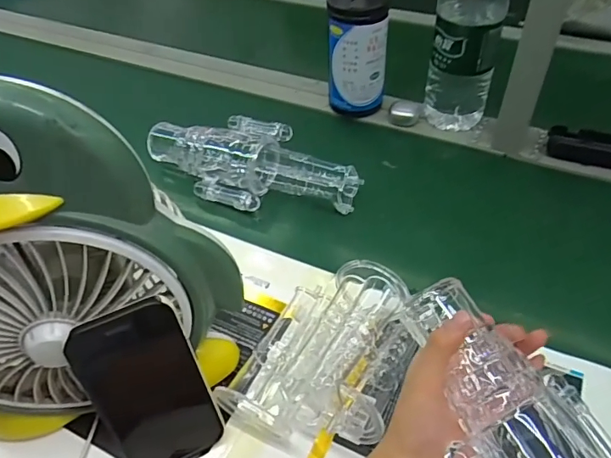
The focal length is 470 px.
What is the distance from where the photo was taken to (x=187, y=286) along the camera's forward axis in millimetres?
364

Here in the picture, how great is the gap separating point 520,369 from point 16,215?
0.336 metres

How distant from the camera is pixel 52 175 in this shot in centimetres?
28.8

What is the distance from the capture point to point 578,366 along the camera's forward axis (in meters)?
0.423

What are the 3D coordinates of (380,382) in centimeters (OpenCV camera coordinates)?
(6.8, 13.8, 42.5)

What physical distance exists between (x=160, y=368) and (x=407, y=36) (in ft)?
2.382

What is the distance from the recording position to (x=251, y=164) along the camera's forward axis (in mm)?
597

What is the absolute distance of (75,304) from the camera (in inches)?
15.07

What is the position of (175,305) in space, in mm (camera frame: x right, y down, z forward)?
(-98, 58, 361)

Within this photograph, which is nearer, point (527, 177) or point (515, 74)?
point (515, 74)

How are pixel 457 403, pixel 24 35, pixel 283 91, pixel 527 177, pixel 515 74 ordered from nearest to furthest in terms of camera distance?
pixel 457 403
pixel 515 74
pixel 527 177
pixel 283 91
pixel 24 35

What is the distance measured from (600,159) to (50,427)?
750mm

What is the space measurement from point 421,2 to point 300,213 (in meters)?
0.389

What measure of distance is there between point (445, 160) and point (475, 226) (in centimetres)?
12.5

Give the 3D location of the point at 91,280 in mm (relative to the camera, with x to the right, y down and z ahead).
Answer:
(-181, 43, 407)

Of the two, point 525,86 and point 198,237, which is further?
point 525,86

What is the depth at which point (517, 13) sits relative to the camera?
1.974ft

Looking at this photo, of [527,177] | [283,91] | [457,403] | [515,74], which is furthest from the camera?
[283,91]

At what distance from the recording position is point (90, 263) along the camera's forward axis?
41.2cm

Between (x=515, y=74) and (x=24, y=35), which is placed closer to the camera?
(x=515, y=74)

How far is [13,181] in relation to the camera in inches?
11.08

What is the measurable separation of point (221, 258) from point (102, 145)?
5.01 inches

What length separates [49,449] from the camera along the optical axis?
410mm
